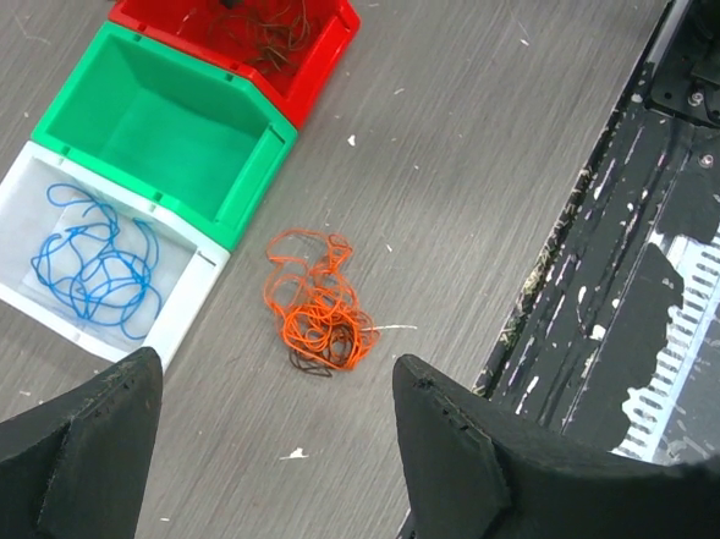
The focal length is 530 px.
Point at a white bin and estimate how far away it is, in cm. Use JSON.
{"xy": [18, 220], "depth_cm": 43.8}
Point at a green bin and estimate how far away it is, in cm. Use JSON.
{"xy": [155, 119], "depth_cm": 50.2}
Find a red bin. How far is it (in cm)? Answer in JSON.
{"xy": [278, 42], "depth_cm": 50.3}
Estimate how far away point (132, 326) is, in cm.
46.2
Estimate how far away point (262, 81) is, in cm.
42.2
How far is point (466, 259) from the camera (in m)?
0.451
